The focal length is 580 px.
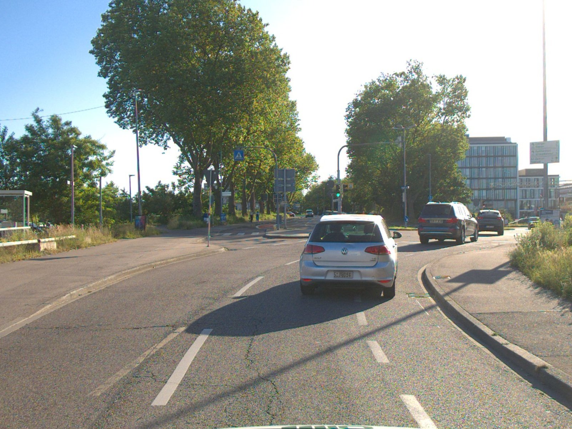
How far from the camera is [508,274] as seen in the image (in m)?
12.3

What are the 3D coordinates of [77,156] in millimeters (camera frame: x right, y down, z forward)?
(-11711, -3088, 32673)

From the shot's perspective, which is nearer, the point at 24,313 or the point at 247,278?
the point at 24,313

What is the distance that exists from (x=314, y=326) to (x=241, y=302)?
2.33 metres

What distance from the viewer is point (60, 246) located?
72.3ft

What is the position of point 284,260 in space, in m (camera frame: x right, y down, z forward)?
(-0.05, 1.36, 17.83)

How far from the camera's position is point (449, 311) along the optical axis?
9.06 meters

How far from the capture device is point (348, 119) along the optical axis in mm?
76850

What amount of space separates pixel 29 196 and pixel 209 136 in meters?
32.8

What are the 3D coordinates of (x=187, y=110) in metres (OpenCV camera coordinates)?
(-8.62, -8.73, 50.89)

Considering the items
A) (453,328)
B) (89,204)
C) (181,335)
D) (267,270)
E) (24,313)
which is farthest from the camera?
(89,204)

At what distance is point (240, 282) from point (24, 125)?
23512mm

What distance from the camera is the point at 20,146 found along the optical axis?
31.2m

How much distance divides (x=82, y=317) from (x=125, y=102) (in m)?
55.1

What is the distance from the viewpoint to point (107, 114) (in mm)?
61079

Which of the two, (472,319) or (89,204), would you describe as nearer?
(472,319)

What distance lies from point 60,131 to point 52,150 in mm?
1488

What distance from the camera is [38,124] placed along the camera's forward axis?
108 feet

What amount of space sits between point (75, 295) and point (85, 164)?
79.7 ft

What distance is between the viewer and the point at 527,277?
11.9 metres

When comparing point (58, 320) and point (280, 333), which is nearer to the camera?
point (280, 333)

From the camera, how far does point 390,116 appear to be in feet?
235

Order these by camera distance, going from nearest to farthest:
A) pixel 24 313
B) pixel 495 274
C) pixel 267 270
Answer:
1. pixel 24 313
2. pixel 495 274
3. pixel 267 270
